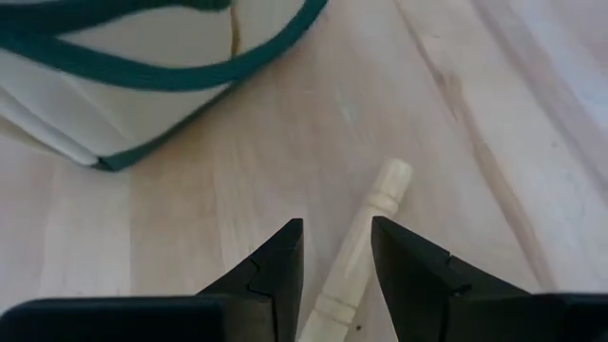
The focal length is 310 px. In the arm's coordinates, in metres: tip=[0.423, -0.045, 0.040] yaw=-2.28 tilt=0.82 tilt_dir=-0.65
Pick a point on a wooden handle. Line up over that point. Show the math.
Wooden handle: pixel (338, 299)
Where the gripper would land: (334, 252)
Offset right in the picture ≈ 0.001 m
Offset up in the picture ≈ -0.021 m
Picture right, in the arm's axes = (cos(yaw), sin(yaw)) = (cos(-2.28), sin(-2.28)) = (-0.651, -0.759)
Picture up, in the arm's axes = (-sin(yaw), cos(yaw)) = (0.759, -0.651)
Move = offset right × picture right + offset up × picture up = 0.001 × (-0.651, -0.759) + (-0.021) × (0.759, -0.651) = (-0.017, 0.013) m
Goal = tip + move = (0.423, -0.045) + (-0.017, 0.013) = (0.406, -0.032) m
Length of the move = √((-0.017)² + 0.013²) = 0.021 m
Already lined up (within 0.02 m)? 0.021 ≥ 0.02, so no
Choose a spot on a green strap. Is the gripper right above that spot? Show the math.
Green strap: pixel (30, 28)
Where the gripper would land: (334, 252)
Offset right in the picture ≈ -0.091 m
Offset up in the picture ≈ 0.051 m
Picture right, in the arm's axes = (cos(yaw), sin(yaw)) = (cos(-2.28), sin(-2.28)) = (-0.651, -0.759)
Picture up, in the arm's axes = (-sin(yaw), cos(yaw)) = (0.759, -0.651)
Move = offset right × picture right + offset up × picture up = -0.091 × (-0.651, -0.759) + 0.051 × (0.759, -0.651) = (0.098, 0.036) m
Goal = tip + move = (0.423, -0.045) + (0.098, 0.036) = (0.521, -0.009) m
Length of the move = √(0.098² + 0.036²) = 0.104 m
Lined up (within 0.02 m)? 0.104 ≥ 0.02, so no
